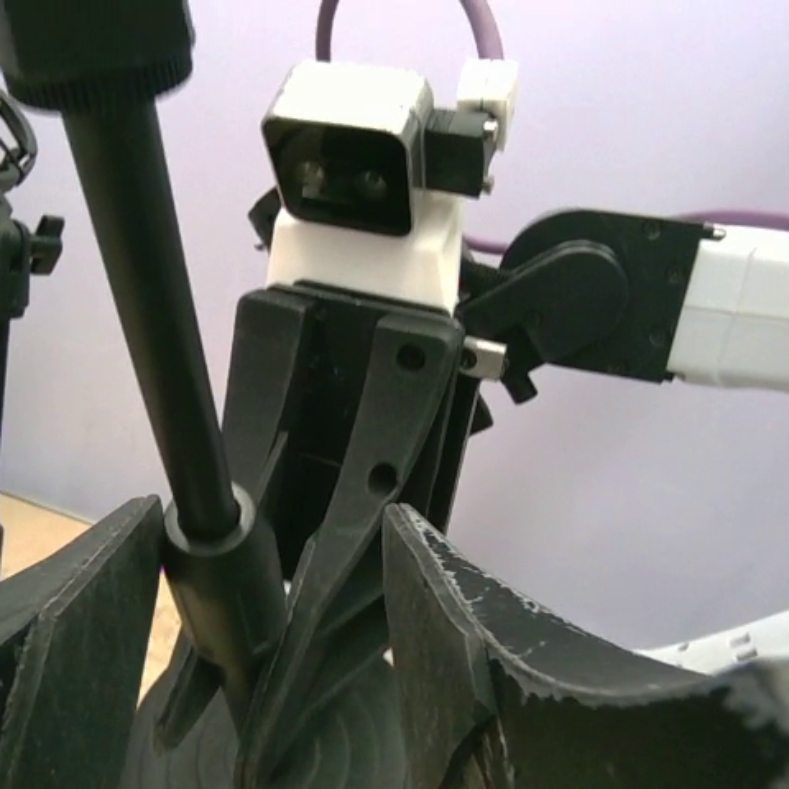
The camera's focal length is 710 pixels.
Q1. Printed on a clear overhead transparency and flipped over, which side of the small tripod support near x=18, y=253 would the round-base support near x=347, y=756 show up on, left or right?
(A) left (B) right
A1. (A) left

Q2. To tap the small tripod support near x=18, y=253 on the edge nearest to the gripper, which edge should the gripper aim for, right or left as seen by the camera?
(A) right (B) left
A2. (A) right

